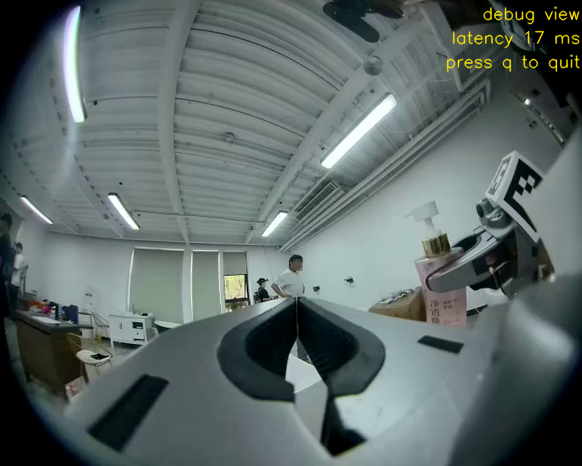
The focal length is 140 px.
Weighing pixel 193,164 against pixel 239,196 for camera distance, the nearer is pixel 193,164.
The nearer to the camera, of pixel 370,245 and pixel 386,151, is pixel 386,151.
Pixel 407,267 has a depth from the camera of 1.84 m.
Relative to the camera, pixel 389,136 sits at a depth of 1.66 m.
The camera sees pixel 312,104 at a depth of 1.22 m.
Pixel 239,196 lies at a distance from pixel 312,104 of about 1.87 m.
